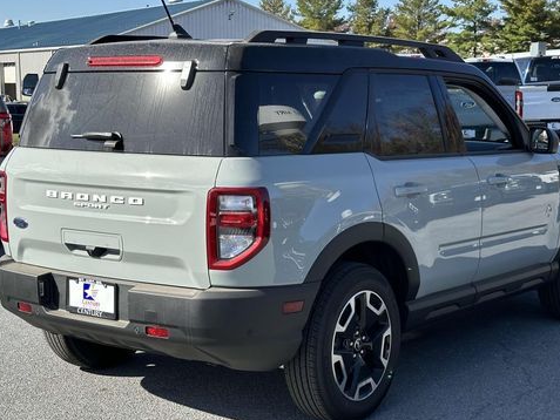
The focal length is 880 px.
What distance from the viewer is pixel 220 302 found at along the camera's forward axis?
3858 millimetres

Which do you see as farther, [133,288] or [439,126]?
[439,126]

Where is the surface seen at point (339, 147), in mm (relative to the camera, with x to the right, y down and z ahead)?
(299, -314, 4383)

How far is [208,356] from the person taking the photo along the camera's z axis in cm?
403

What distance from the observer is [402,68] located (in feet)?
16.0

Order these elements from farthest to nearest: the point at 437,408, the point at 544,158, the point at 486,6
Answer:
the point at 486,6, the point at 544,158, the point at 437,408

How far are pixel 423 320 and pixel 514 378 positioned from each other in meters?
0.70

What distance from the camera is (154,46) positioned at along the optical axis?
4249 millimetres

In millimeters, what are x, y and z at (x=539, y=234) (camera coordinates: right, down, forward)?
(1740, 161, 5873)

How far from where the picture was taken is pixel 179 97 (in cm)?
409

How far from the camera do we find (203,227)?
3.86 meters

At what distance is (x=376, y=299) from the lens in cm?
454

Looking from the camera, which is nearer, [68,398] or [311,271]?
[311,271]

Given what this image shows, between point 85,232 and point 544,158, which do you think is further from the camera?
point 544,158

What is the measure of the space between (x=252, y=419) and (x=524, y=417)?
4.59ft

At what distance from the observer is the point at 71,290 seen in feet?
14.2

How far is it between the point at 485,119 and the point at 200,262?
279 centimetres

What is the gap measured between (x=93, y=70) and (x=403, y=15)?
75844mm

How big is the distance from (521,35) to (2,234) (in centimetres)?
6425

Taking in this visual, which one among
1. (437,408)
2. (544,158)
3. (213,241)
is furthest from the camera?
(544,158)

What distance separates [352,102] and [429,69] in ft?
2.63

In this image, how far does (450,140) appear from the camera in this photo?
17.0 ft

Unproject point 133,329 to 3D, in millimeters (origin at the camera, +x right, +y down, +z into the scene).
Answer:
(-682, 554, 4083)
